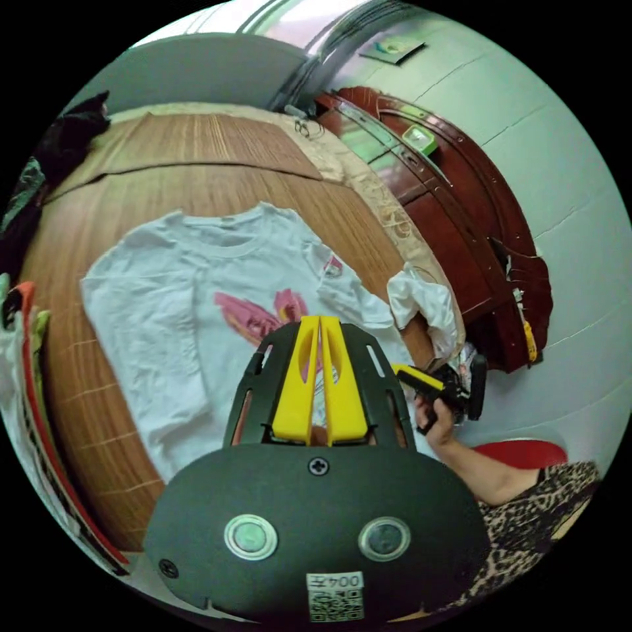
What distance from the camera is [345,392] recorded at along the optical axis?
0.245ft

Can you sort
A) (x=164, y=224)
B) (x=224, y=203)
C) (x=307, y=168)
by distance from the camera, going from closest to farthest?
1. (x=164, y=224)
2. (x=224, y=203)
3. (x=307, y=168)

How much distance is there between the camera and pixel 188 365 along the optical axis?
23.6 cm

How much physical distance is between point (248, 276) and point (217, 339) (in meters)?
0.141

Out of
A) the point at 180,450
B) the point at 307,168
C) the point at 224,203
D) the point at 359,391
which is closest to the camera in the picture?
the point at 359,391

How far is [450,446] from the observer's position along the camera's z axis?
318mm

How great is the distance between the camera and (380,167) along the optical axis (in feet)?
2.832

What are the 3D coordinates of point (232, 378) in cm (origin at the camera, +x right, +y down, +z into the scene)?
(-13.8, 8.9, 26.9)

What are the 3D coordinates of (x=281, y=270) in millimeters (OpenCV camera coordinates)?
(-81, -112, 392)

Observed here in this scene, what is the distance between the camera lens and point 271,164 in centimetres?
53.9

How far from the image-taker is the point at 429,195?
0.764 metres

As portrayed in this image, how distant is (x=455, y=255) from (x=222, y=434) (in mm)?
1118

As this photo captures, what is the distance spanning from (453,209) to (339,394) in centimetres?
114.2

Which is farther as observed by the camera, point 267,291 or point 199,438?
point 267,291

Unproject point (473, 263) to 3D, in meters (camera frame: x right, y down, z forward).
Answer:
(0.784, -0.299, 0.717)

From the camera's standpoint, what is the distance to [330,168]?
2.555 ft

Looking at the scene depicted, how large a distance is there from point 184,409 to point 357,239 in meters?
0.675

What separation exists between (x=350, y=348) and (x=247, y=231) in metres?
0.402

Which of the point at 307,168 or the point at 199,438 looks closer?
the point at 199,438

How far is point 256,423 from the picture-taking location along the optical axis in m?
0.061

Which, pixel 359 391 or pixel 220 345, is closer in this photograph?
pixel 359 391

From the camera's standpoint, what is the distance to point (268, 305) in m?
0.349

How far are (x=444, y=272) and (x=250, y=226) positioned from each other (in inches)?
35.00
